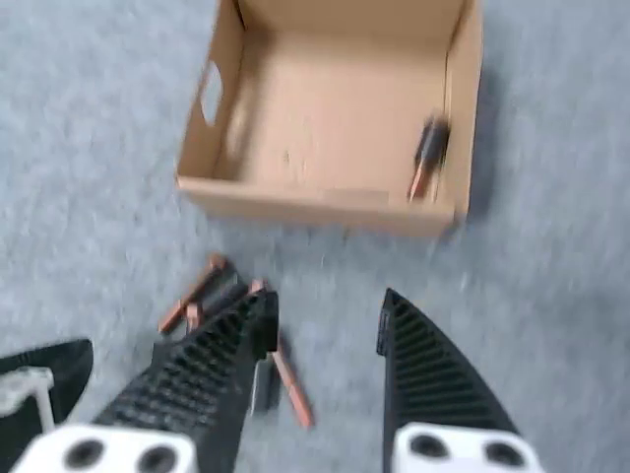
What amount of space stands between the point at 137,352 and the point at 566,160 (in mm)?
345

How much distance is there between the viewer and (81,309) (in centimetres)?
34.3

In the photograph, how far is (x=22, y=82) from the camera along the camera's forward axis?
39.7cm

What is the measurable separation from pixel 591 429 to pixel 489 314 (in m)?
0.09

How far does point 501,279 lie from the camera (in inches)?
12.45

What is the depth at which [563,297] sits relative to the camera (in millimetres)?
309

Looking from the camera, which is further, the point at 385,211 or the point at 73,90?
the point at 73,90

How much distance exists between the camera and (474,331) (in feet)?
1.02

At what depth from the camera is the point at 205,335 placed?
4.18 inches

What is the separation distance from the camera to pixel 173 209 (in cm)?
35.0

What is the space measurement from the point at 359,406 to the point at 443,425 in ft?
0.79

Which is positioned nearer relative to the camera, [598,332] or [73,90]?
[598,332]

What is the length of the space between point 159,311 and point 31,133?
0.645 ft

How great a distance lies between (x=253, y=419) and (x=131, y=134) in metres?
0.24

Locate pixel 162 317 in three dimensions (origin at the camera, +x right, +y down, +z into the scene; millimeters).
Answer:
(-109, 64, 335)

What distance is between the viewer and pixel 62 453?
7.2cm

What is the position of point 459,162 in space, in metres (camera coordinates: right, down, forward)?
(0.099, -0.045, 0.294)

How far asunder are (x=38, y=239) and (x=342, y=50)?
0.938 feet

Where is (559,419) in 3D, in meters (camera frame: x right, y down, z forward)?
(0.165, 0.123, 0.294)

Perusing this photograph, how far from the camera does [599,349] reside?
300 mm
